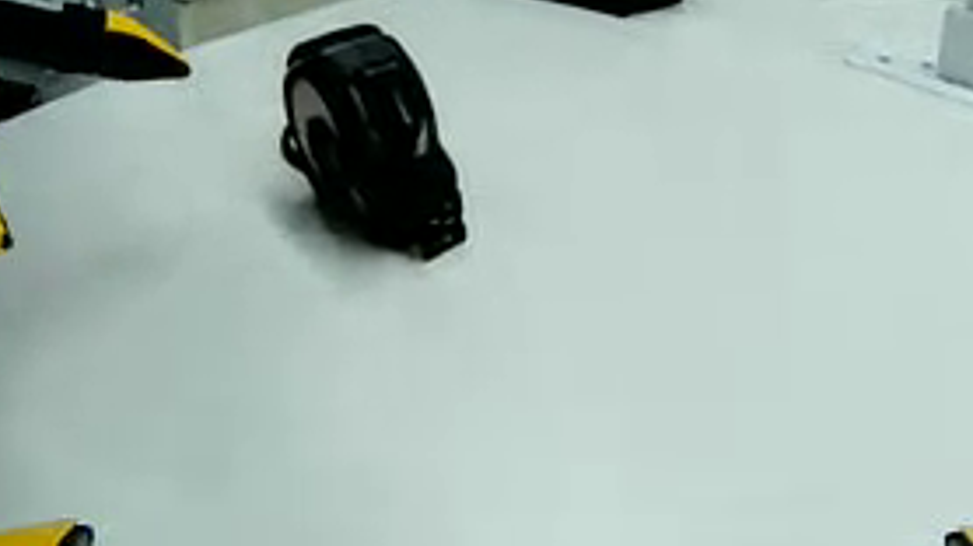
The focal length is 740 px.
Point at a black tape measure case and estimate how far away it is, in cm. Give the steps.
Location: (358, 138)
Endpoints: (324, 35), (398, 246)
Apparent span = sqrt((398 - 324)^2 + (246 - 35)^2) = 224 px
True span ≈ 10.0 cm
Depth = focal length * true span / apparent span = 740 * 10.0 / 224 = 33.0 cm
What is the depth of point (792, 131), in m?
0.389
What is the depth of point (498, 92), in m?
0.461
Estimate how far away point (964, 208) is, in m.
0.310
